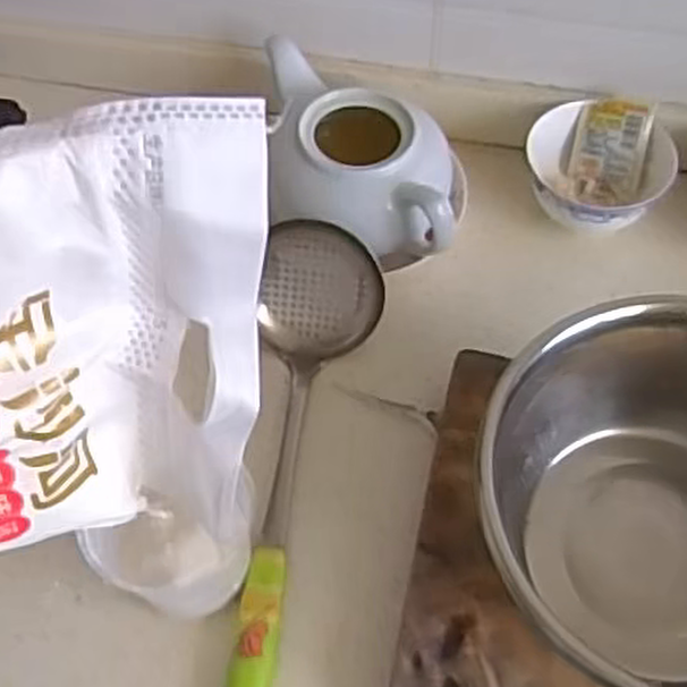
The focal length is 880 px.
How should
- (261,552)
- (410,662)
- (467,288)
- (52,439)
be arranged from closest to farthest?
(52,439), (410,662), (261,552), (467,288)

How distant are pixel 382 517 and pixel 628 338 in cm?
19.6

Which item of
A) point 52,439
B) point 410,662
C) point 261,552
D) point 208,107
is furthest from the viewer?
point 261,552

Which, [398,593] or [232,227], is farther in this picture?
[398,593]

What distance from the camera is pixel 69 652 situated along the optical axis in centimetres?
53.6

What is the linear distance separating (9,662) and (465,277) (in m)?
0.418

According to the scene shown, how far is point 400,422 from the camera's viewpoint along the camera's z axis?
613mm

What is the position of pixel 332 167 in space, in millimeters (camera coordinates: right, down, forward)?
(-7, -123, 622)

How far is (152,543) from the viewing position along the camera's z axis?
1.674 feet

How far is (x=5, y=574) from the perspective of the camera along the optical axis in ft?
1.850

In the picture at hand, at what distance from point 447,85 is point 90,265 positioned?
44.0 cm

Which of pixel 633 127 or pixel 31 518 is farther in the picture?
pixel 633 127

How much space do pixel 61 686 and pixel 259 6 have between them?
51.0 cm

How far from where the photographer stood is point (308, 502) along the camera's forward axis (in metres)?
0.588

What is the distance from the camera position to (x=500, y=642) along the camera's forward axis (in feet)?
1.617

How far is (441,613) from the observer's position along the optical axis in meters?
0.506

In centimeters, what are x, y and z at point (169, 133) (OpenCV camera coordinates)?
(-6.5, -7.9, 33.8)

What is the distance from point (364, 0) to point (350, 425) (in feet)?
1.087

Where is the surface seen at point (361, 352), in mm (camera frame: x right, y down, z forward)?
(13, 6, 645)

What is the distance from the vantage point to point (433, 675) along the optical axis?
1.591 ft

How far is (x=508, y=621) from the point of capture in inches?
19.61

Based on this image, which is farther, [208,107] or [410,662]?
[410,662]

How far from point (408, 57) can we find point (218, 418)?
42.4 centimetres
